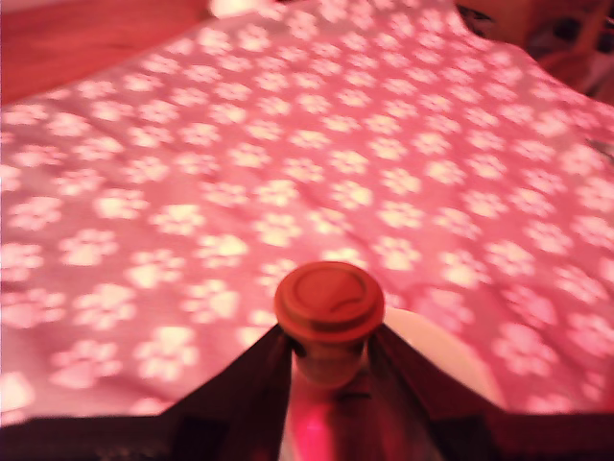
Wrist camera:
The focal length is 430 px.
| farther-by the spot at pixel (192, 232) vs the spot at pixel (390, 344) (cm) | 19.7 |
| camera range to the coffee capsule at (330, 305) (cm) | 10.5 |
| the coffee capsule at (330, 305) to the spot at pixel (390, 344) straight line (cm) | 1.8 |
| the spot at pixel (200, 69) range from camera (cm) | 44.7 |
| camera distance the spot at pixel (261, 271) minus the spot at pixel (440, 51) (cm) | -23.8 |
